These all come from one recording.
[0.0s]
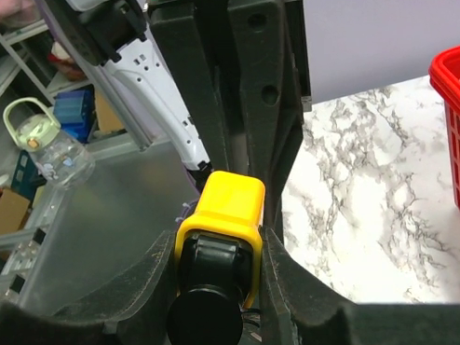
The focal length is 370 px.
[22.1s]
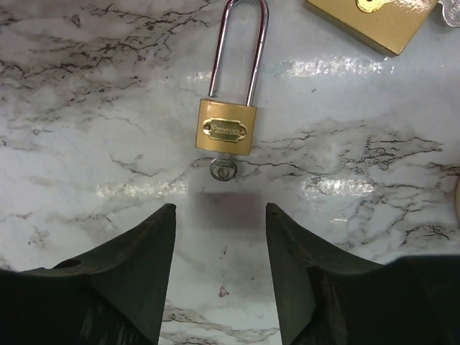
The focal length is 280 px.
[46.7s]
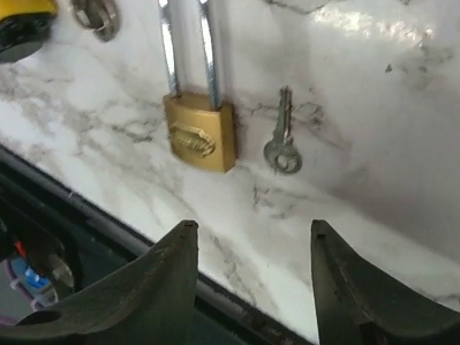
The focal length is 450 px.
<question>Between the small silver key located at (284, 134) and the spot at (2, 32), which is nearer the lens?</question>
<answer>small silver key located at (284, 134)</answer>
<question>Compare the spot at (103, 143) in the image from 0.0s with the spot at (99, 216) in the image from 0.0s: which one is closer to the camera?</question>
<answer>spot at (99, 216) in the image from 0.0s</answer>
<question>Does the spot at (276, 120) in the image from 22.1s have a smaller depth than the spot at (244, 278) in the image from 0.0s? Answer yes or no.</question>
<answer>No</answer>
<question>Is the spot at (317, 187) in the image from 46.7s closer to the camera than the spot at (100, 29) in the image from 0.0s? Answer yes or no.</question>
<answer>Yes</answer>
